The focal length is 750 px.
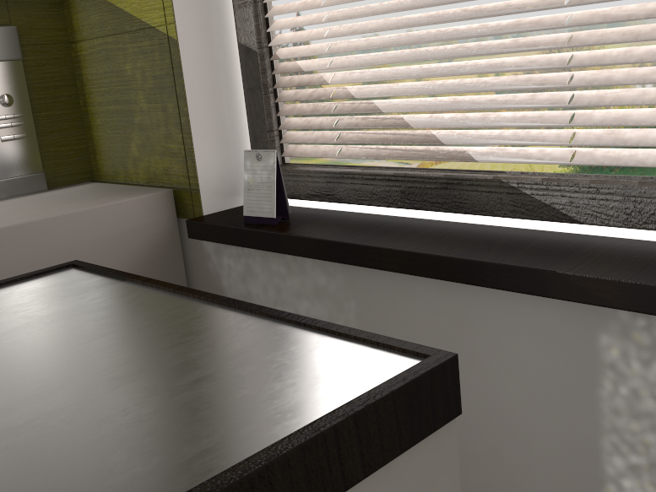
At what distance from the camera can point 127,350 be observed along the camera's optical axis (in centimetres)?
70

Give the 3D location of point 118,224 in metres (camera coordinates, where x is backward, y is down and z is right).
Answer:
(-1.88, -0.06, -0.52)

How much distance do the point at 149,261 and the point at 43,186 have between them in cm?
49

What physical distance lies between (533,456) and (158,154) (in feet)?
4.04

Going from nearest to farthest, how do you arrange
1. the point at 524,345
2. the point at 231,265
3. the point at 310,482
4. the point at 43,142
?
the point at 310,482 → the point at 524,345 → the point at 231,265 → the point at 43,142

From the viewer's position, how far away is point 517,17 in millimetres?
10012

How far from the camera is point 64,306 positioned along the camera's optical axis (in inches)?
34.0

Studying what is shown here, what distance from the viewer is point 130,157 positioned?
6.98ft

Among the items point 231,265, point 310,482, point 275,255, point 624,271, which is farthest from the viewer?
point 231,265

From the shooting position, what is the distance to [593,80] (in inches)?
51.4

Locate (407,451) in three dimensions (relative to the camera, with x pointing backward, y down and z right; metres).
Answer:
(-0.58, 0.16, 0.06)

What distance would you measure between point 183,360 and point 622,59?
3.15 feet

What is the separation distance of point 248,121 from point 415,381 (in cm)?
149

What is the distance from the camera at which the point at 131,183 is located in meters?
2.16

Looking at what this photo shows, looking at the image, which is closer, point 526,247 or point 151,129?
point 526,247

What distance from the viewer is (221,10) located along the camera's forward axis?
75.3 inches

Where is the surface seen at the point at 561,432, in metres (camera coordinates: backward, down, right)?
(-1.31, 0.33, 0.41)

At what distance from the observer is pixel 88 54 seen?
2157 mm

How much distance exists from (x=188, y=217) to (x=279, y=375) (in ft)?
4.68

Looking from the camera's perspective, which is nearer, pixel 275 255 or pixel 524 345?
pixel 524 345

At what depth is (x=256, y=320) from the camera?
0.75 meters

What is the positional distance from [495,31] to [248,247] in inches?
28.6

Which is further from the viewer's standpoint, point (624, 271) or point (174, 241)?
point (174, 241)
